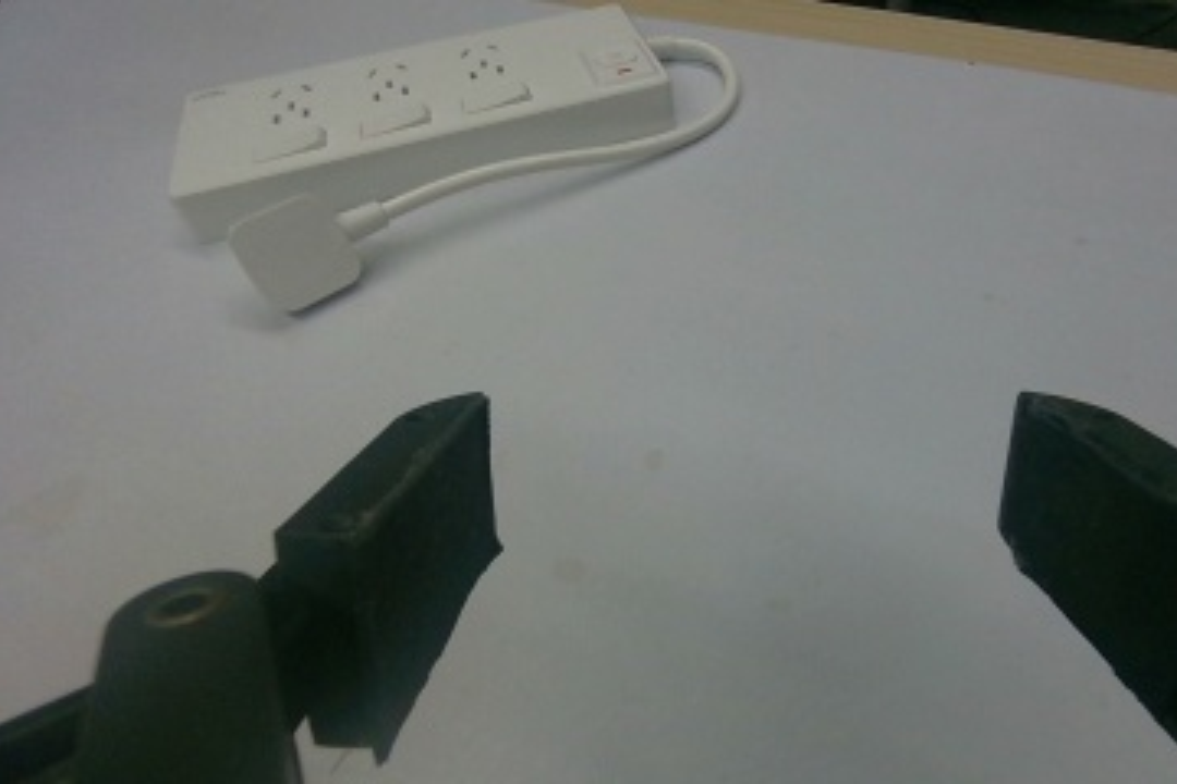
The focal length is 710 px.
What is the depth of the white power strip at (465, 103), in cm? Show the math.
Actual size ≈ 21.0 cm
Opposite edges: (175, 173), (655, 58)
Size in the image = √((655 - 175)² + (173 - 58)²) = 494 px
Distance = focal length × actual size / size in the image = 710 × 21.0 / 494 = 30.2 cm
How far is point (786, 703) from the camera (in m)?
0.173
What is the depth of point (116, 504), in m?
0.220
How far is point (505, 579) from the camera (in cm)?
19.8
